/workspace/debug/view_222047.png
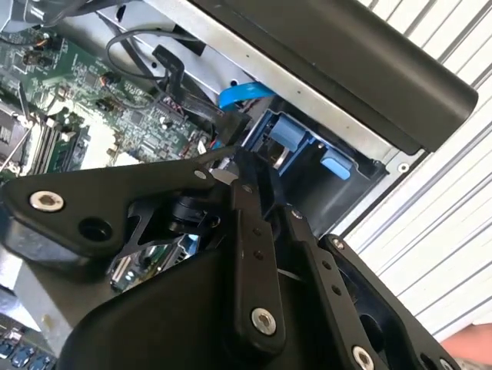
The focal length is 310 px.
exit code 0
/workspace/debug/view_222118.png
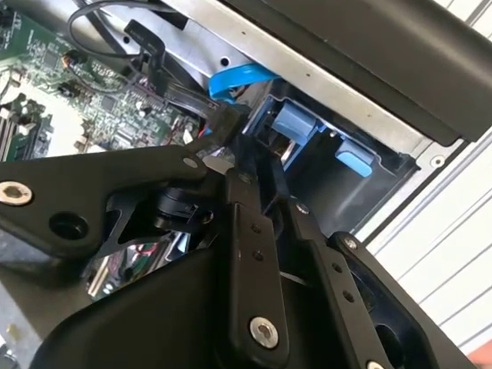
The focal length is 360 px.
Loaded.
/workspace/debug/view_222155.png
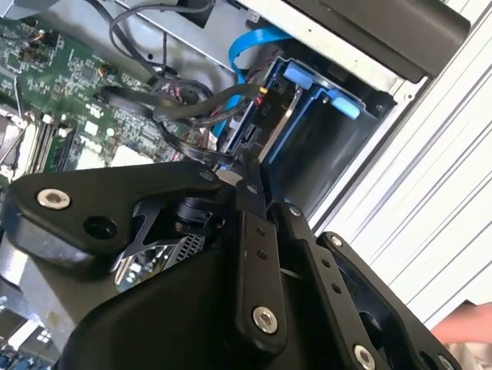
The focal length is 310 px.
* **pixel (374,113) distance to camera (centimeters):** 17.3
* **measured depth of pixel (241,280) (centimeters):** 7.3
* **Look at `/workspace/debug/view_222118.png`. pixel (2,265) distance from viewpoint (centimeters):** 6.7
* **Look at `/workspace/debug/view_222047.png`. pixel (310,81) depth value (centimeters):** 13.7
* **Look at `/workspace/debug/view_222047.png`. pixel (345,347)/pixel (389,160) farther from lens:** pixel (389,160)
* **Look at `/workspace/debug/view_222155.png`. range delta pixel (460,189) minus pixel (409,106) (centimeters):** 17.0
